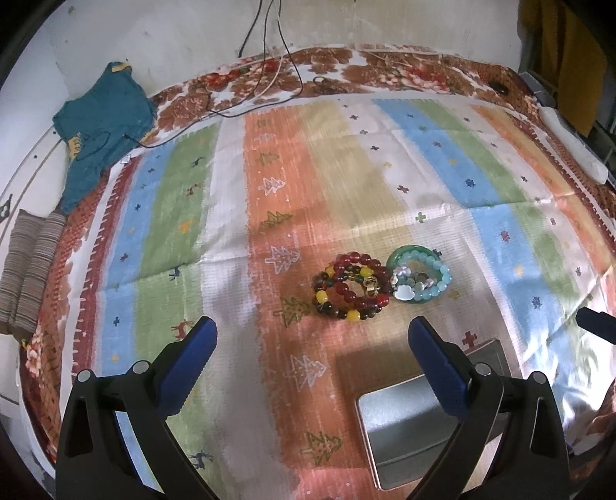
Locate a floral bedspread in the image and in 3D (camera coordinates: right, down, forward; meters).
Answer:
(385, 73), at (0.231, -0.571, 0.562)

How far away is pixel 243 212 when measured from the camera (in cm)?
32.6

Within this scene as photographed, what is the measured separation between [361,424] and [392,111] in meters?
0.575

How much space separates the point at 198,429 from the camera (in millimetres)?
178

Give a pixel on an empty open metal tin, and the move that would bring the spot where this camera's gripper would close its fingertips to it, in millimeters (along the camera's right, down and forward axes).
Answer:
[407,427], offset (72, 96, 1)

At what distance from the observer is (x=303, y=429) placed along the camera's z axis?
0.178m

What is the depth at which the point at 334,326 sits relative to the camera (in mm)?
241

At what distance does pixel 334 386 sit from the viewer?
0.207 m

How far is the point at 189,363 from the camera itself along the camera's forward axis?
79mm

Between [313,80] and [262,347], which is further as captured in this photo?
[313,80]

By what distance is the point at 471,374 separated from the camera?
61 mm

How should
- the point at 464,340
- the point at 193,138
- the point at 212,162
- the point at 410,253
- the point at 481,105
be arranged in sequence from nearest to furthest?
the point at 464,340, the point at 410,253, the point at 212,162, the point at 193,138, the point at 481,105

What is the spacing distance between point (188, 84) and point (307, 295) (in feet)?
2.782

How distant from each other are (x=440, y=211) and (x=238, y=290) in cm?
28.6

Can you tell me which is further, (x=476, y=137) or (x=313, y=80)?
(x=313, y=80)

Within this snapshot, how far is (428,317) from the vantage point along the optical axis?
23.6cm

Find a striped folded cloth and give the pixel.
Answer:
(27,269)

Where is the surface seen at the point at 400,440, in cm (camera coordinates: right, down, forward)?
(6.6, 14.0, 12.7)

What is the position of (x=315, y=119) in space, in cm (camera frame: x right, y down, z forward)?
(0.7, -27.9, 43.8)

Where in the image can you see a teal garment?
(100, 127)

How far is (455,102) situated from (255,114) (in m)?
0.573
